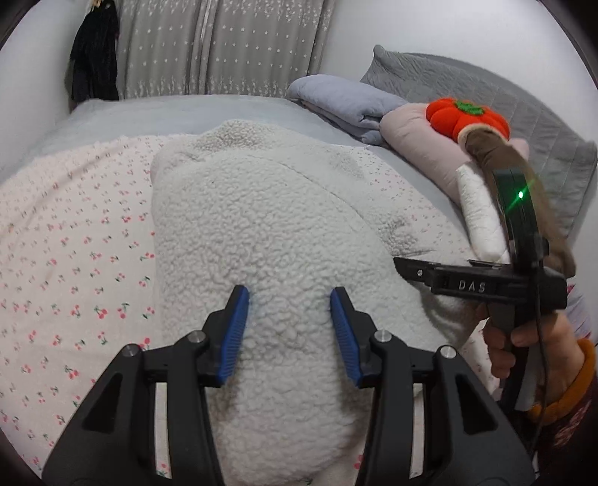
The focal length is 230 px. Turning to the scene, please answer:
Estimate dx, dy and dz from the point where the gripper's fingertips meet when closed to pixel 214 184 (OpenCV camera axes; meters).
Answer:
(-0.046, -0.068, 0.003)

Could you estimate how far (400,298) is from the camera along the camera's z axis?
0.123 m

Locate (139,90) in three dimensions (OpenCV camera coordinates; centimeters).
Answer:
(-138.8, -136.2, 145.8)

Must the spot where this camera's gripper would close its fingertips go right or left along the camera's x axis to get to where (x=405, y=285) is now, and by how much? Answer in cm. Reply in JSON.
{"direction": "right", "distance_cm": 7.2}

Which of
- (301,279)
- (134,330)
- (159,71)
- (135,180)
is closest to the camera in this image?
(301,279)

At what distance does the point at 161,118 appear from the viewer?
65.9 centimetres

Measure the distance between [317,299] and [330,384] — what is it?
0.135 feet

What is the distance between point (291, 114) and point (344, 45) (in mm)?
1615

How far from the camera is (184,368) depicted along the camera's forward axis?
58mm

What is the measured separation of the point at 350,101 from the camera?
810 millimetres

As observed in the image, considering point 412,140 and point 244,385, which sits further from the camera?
point 412,140

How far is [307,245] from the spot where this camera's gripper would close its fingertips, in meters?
0.034

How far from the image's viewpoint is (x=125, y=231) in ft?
0.755

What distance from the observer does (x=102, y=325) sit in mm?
145

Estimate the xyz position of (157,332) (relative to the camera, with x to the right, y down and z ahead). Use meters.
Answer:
(-0.112, 0.080, 0.160)

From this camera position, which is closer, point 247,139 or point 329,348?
point 329,348

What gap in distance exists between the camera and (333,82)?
101.1 centimetres

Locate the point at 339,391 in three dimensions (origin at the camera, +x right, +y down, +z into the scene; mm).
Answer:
(21, 66, 82)

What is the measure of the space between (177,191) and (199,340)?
0.109 meters

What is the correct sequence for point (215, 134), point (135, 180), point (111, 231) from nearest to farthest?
point (215, 134)
point (111, 231)
point (135, 180)

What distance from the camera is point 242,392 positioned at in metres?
0.079

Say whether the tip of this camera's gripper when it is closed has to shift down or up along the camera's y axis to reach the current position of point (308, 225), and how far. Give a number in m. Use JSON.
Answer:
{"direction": "up", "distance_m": 0.042}

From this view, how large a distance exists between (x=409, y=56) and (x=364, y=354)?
1836 mm

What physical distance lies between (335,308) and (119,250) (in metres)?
0.239

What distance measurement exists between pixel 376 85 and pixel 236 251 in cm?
180.3

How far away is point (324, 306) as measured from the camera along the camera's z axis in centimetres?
10.6

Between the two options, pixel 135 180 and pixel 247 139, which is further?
pixel 135 180
